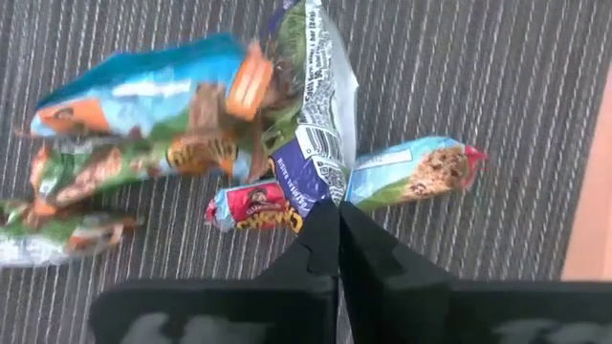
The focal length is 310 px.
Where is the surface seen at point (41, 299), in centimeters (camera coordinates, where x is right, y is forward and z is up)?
(-15.7, 18.4, -7.7)

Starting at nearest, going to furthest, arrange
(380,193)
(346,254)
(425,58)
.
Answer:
(346,254)
(380,193)
(425,58)

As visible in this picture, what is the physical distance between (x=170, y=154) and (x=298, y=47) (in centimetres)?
7.7

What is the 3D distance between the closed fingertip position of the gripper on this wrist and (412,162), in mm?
52

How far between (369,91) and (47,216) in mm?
183

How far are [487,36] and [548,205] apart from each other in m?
0.091

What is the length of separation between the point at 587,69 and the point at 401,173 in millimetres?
111

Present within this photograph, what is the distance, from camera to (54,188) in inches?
6.10

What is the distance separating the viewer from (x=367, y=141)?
16.3cm

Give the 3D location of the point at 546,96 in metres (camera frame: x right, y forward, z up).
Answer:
(0.122, 0.154, 0.038)

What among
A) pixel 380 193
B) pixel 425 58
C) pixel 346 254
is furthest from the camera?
pixel 425 58

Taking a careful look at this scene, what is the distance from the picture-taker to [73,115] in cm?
14.2

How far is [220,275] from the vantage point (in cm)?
17.3

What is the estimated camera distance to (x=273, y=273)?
6.1cm

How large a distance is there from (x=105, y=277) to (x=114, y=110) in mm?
103

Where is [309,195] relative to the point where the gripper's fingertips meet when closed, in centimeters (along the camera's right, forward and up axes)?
(-0.9, 0.4, 1.0)

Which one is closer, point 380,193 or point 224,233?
point 380,193

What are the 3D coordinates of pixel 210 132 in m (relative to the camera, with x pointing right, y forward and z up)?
(-0.041, 0.138, 0.017)

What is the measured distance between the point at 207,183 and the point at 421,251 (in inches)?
4.76

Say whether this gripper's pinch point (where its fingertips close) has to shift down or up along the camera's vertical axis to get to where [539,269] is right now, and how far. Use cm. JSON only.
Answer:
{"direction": "down", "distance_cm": 3.2}

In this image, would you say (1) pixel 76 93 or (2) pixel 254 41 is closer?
(1) pixel 76 93

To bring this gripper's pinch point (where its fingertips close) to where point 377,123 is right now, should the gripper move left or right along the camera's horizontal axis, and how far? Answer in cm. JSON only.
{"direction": "right", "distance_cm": 2.8}

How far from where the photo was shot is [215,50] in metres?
0.129

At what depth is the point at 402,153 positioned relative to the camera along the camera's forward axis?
5.45 inches

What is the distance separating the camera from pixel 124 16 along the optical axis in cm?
17.5

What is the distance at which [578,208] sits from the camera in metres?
0.154

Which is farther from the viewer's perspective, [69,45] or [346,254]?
[69,45]
